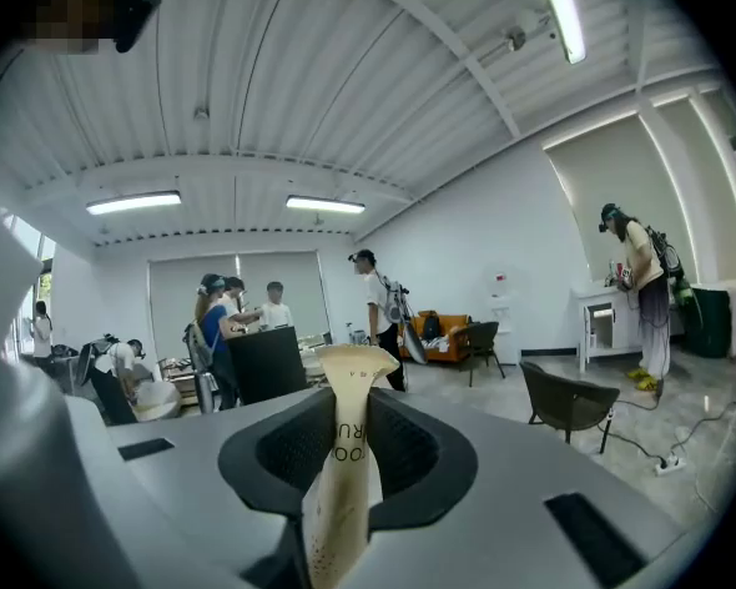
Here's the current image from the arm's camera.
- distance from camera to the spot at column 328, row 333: 4.0 metres
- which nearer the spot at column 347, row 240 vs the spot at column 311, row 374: the spot at column 311, row 374
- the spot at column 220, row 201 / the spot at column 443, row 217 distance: 3.4 metres
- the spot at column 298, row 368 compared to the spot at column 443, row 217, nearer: the spot at column 298, row 368
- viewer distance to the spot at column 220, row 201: 2.1 metres
